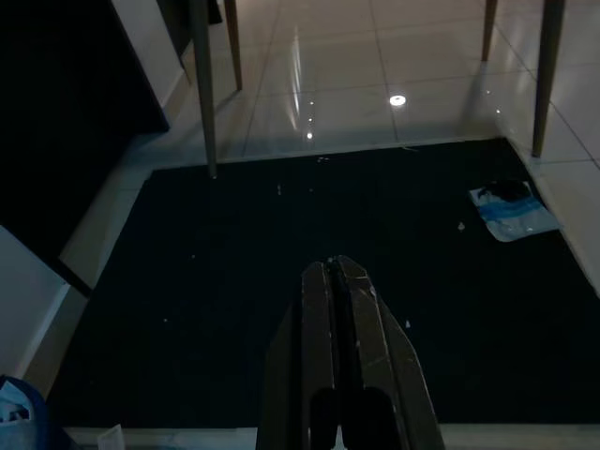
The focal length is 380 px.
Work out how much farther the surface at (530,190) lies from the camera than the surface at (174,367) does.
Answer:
Roughly 19.1 centimetres.
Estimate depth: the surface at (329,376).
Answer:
Roughly 6.8 centimetres.
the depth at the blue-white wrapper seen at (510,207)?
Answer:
Roughly 103.0 centimetres.
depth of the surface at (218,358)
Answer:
Roughly 86.7 centimetres.
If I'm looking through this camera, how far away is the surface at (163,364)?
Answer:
Roughly 88.0 centimetres.
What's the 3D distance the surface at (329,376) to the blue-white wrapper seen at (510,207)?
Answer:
Roughly 111.0 centimetres.
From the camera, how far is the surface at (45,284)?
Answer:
Roughly 91.5 centimetres.
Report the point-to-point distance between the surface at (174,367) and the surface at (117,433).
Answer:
Roughly 16.4 centimetres.
